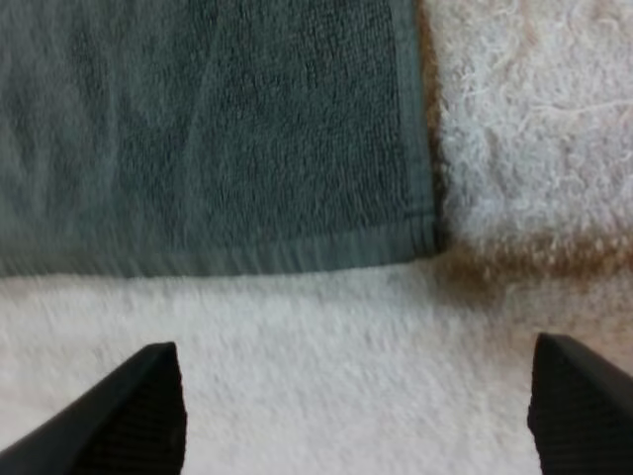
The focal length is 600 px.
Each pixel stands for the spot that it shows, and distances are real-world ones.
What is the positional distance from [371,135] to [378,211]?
0.026 m

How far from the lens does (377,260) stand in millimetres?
211

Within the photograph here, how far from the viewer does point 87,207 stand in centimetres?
29.7

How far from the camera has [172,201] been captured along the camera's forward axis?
0.263 meters

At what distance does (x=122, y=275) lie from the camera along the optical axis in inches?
11.43

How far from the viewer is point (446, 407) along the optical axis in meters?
0.203

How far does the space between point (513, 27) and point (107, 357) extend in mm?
240

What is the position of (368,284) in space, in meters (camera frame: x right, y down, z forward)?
(0.016, 0.013, 0.215)

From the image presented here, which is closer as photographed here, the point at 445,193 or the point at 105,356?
the point at 445,193

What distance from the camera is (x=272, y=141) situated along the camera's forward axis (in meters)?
0.230

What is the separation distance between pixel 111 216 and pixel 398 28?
16.5cm

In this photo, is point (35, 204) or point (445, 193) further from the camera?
point (35, 204)

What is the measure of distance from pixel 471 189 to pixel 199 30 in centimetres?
13.0

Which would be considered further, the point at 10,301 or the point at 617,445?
the point at 10,301

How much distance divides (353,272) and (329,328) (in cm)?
2.4

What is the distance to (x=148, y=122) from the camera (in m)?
0.266

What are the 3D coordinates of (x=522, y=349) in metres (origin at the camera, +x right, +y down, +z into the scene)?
(0.061, 0.032, 0.187)

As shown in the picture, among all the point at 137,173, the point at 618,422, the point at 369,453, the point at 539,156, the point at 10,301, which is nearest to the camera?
the point at 618,422

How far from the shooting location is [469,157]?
189 mm

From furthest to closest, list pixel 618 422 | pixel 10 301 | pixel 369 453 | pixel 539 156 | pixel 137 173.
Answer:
pixel 10 301 → pixel 137 173 → pixel 369 453 → pixel 539 156 → pixel 618 422

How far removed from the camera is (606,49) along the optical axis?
165 millimetres

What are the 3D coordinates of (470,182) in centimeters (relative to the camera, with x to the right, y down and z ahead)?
(4.6, -2.0, 19.0)
